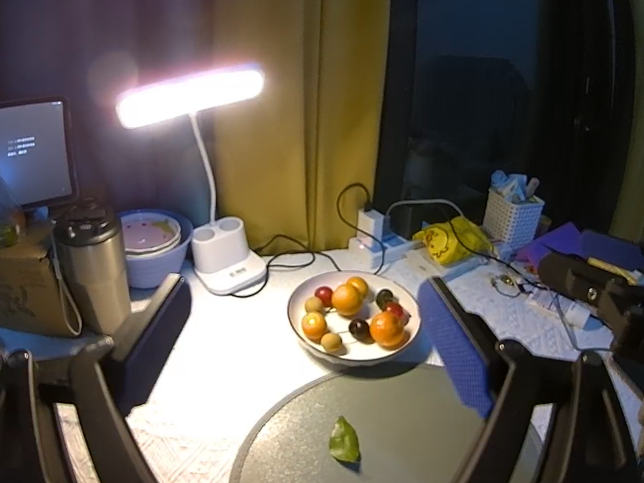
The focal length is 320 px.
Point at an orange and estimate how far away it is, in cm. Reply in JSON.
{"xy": [346, 298], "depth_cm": 40.1}
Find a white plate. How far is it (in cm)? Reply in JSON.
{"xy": [355, 352], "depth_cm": 35.4}
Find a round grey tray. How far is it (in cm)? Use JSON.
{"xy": [415, 431], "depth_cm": 24.2}
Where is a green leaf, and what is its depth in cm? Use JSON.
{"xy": [343, 443], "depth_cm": 23.5}
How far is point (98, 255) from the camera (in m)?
0.290
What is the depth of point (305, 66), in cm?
43.4
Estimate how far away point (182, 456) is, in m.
0.207
